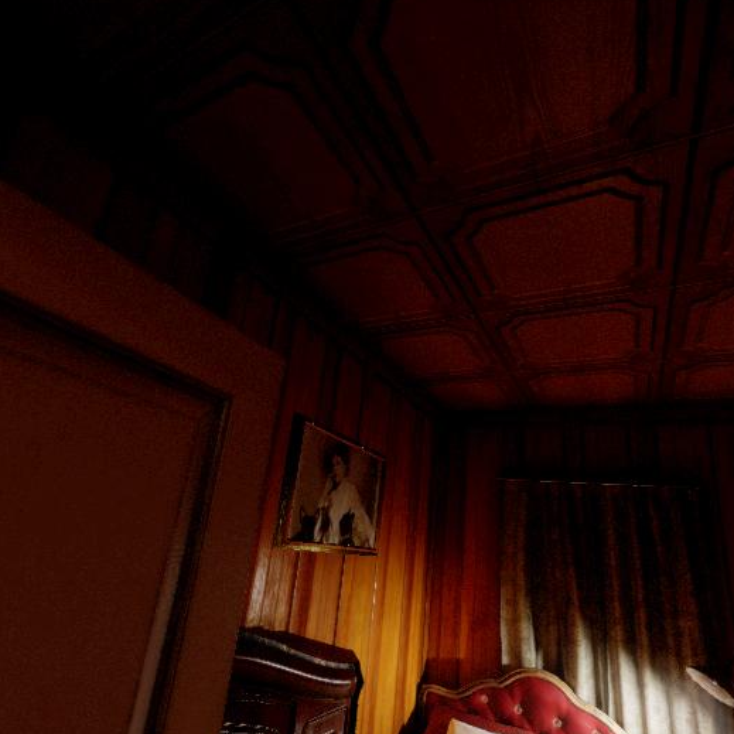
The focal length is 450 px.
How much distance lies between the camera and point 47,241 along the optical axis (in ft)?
2.07

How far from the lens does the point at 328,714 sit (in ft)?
4.64

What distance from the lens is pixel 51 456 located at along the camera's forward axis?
0.61 m

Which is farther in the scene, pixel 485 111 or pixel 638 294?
pixel 638 294

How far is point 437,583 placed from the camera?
3.61 m

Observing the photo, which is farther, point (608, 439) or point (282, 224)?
point (608, 439)

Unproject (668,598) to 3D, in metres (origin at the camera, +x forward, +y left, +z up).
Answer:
(2.89, -1.86, -1.45)

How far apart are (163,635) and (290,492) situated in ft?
4.49

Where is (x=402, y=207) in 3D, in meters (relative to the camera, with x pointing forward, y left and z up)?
(1.74, -0.13, 0.59)

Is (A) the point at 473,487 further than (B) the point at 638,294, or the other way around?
(A) the point at 473,487

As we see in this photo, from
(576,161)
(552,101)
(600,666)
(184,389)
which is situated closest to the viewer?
(184,389)

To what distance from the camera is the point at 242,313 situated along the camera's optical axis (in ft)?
6.46

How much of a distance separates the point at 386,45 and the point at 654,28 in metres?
0.62

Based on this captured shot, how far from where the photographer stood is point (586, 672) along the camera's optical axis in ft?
9.46

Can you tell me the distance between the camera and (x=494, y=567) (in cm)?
347

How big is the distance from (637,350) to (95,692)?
2.82m

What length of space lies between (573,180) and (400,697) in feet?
10.6

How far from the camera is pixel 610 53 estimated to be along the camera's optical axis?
1184 mm

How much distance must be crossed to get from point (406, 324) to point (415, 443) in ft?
4.18

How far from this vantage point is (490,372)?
3155mm

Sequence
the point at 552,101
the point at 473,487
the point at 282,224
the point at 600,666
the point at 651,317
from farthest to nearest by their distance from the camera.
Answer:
1. the point at 473,487
2. the point at 600,666
3. the point at 651,317
4. the point at 282,224
5. the point at 552,101

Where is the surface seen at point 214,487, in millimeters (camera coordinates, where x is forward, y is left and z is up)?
(866, 304, -239)

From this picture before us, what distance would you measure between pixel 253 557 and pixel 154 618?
124 centimetres
